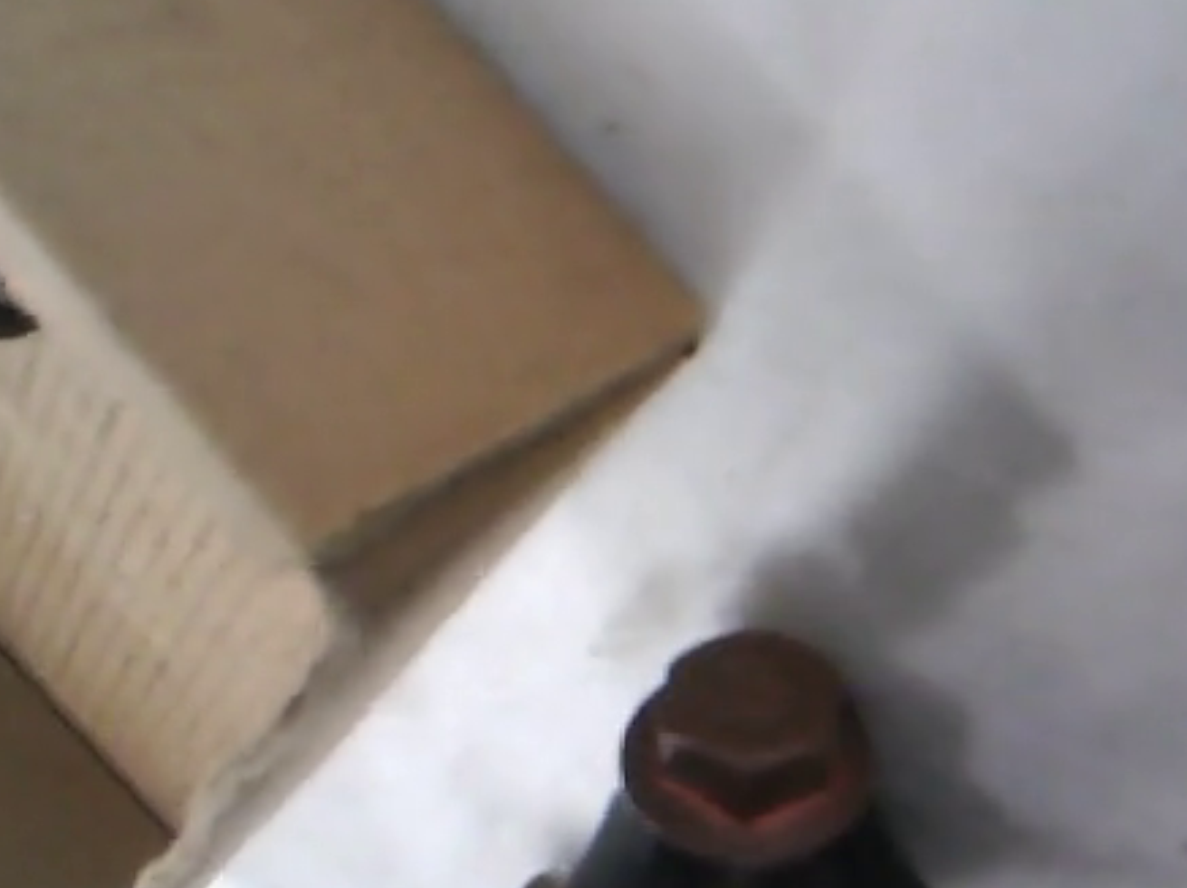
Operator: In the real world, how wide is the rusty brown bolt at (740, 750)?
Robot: 1.9 cm
